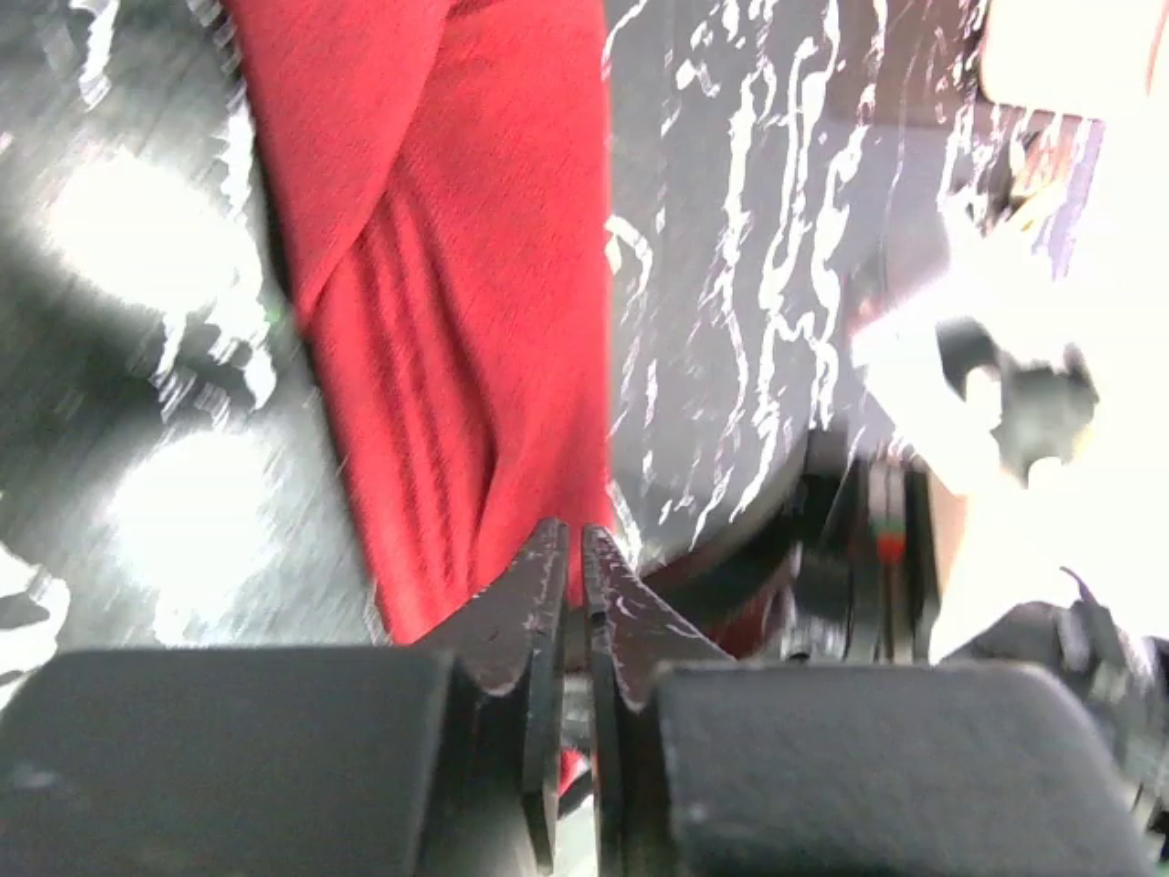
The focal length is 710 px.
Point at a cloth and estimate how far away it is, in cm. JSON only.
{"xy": [431, 128], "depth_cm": 17.2}
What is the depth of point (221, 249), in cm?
15.9
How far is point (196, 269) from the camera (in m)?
0.156
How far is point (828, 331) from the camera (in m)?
0.351
